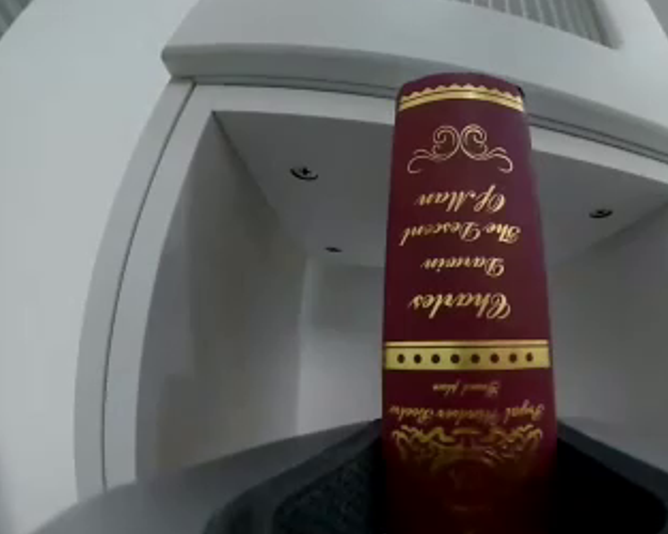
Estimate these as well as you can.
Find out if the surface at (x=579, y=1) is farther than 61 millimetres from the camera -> yep
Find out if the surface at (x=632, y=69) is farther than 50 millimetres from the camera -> yep
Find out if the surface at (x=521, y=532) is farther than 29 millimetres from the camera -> yep
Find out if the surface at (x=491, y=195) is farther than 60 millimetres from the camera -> yep
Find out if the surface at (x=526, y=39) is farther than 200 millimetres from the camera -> nope
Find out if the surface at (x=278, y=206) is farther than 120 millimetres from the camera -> yep
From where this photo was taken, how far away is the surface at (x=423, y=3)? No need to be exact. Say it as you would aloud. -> one hundred thirty millimetres
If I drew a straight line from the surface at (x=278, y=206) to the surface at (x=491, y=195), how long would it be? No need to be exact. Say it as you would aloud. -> one hundred sixty-nine millimetres
